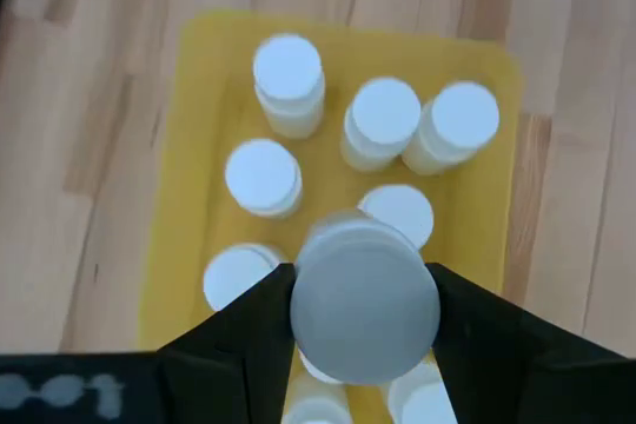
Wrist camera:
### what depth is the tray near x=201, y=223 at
Close to 10.2 in.

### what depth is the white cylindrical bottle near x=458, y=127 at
Close to 7.7 in.

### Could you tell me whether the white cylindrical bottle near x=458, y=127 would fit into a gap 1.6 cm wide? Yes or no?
no

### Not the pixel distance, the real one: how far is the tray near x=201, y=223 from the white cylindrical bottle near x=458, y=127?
That's roughly 6.8 in.

